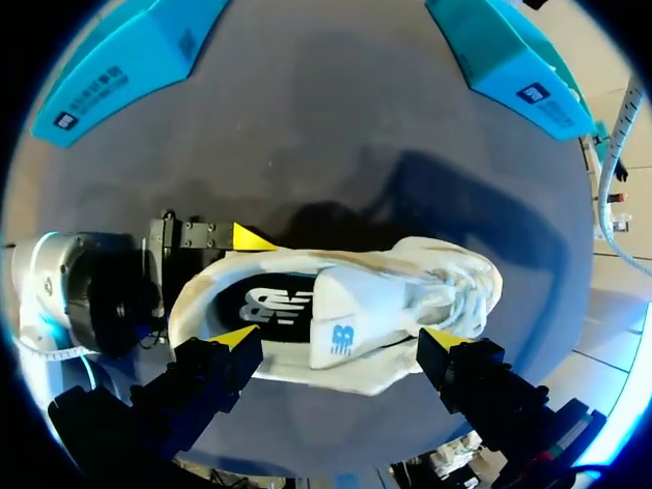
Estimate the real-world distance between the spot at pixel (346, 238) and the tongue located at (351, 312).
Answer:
97mm
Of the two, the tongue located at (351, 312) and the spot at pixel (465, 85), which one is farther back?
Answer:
The spot at pixel (465, 85)
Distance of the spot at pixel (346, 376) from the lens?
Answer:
116mm
